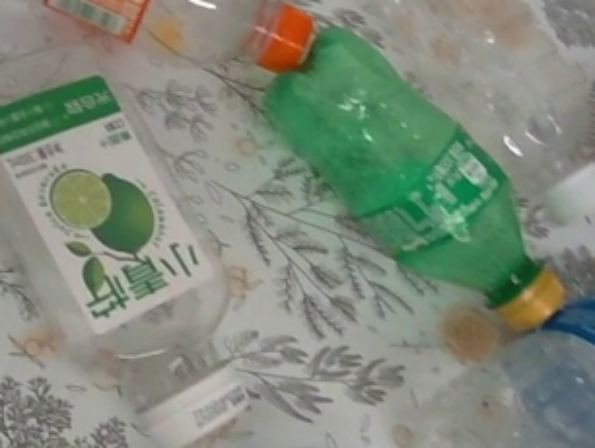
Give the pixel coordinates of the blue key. Not in the image.
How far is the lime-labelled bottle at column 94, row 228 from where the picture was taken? 27.4 cm.
